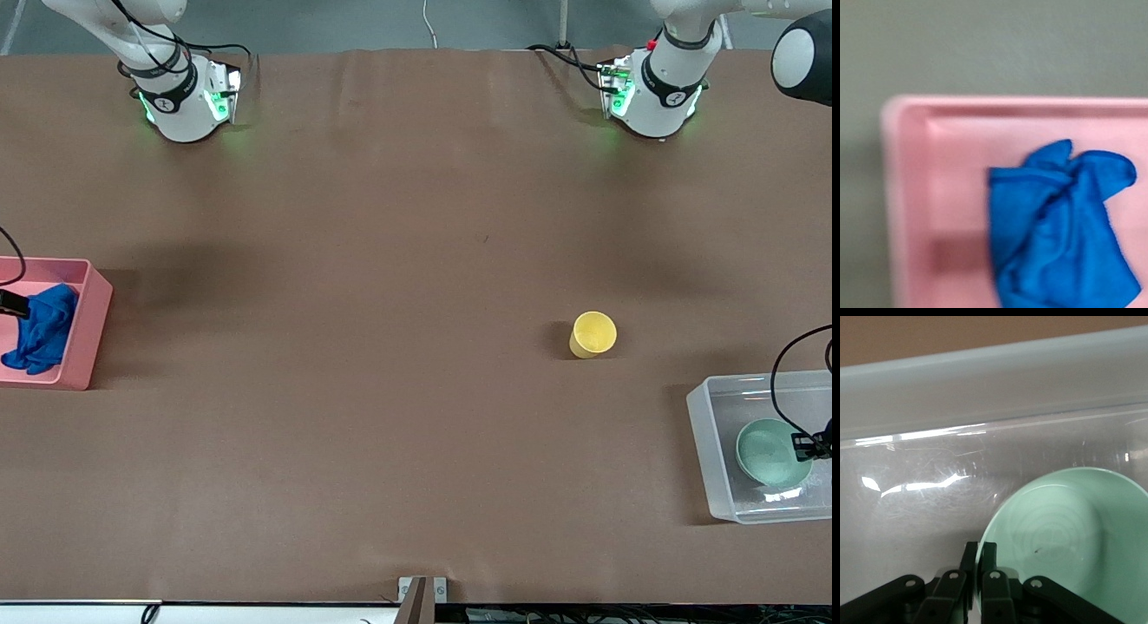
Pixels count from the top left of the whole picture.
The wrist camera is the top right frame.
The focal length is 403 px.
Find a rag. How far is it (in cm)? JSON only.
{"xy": [1059, 252], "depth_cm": 32.6}
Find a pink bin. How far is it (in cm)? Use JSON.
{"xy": [898, 243], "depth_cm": 25.2}
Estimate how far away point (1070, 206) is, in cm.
32.6
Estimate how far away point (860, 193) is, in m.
0.339
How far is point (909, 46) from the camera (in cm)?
31.8
